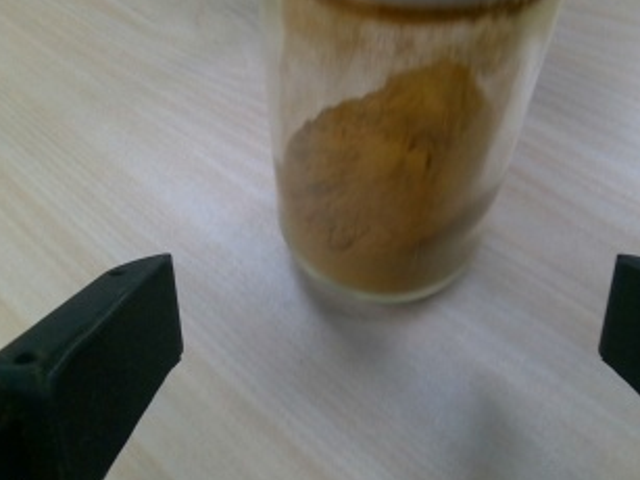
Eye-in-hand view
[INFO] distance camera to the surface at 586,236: 15.9 centimetres
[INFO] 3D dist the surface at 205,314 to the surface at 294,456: 5.5 centimetres
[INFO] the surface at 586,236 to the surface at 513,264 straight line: 3.0 centimetres
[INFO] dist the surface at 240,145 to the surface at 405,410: 12.1 centimetres
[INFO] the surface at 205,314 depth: 15.7 centimetres
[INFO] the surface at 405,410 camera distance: 13.7 centimetres
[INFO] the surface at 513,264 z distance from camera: 15.6 centimetres
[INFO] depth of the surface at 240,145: 19.1 centimetres
